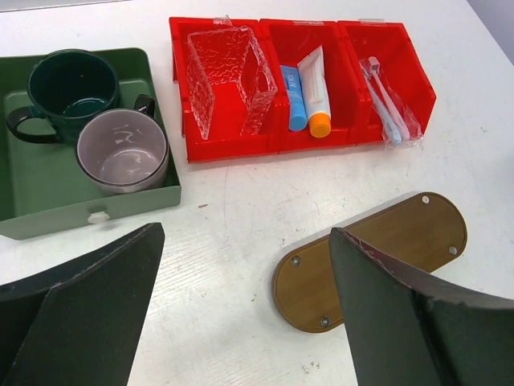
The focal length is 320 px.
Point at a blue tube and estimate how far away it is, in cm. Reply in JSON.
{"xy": [295, 98], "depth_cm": 42.8}
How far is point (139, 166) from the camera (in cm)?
39.3
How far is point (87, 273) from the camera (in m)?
0.087
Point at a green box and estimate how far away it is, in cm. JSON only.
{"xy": [48, 218], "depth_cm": 30.7}
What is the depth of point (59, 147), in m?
0.384
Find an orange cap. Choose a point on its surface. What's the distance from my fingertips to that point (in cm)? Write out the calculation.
Where the fingertips would meet: at (244, 233), depth ~ 14.9 cm
Orange cap: at (320, 125), depth ~ 40.2 cm
Ahead = object depth - fingertip depth = 40.2 - 14.9 = 25.3 cm
Right of the fingertips ~ 8.7 cm
Down from the fingertips ~ -10.7 cm
Distance = sqrt(ahead**2 + right**2 + down**2) = sqrt(25.3**2 + 8.7**2 + (-10.7)**2) = 28.8 cm
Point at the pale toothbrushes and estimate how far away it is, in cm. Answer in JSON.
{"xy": [385, 100], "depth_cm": 48.4}
